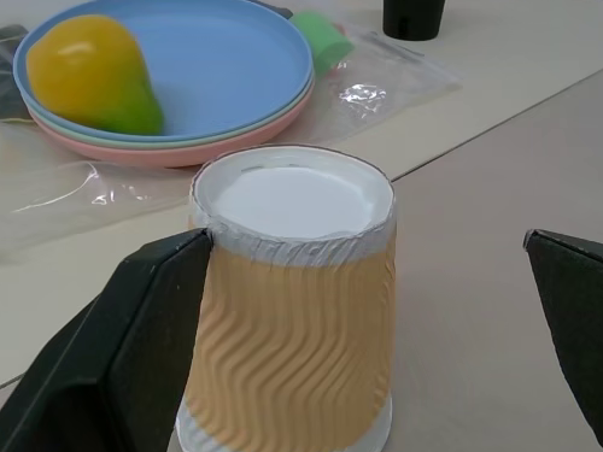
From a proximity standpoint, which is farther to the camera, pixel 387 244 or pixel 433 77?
pixel 433 77

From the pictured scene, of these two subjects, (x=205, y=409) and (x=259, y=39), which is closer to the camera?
(x=205, y=409)

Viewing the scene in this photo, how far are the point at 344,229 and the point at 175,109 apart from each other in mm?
241

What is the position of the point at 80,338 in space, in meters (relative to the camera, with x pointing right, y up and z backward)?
(-0.029, -0.015, -0.065)

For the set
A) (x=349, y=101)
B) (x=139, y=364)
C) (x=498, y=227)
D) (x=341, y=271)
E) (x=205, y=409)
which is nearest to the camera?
(x=139, y=364)

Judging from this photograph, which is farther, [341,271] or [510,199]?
[510,199]

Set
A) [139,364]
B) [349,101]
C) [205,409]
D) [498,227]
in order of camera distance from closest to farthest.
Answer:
[139,364] < [205,409] < [498,227] < [349,101]

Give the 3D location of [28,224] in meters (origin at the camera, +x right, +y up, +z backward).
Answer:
(-0.138, 0.001, -0.247)

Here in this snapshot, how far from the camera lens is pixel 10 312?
20.6cm

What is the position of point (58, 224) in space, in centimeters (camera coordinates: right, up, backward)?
(-12.4, 0.1, -24.9)

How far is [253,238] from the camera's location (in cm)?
10.2

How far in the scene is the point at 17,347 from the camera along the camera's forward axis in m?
0.192

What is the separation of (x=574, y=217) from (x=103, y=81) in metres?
0.269

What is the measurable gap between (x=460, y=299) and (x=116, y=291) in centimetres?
16.6

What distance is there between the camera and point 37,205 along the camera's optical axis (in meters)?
0.258

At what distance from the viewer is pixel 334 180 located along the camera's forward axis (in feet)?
0.414

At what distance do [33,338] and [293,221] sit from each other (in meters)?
0.142

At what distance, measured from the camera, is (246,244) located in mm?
103

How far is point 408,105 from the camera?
1.186 feet

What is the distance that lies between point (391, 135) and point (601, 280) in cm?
26.1

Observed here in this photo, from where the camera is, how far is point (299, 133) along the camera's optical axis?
32.0cm

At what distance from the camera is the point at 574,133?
331mm
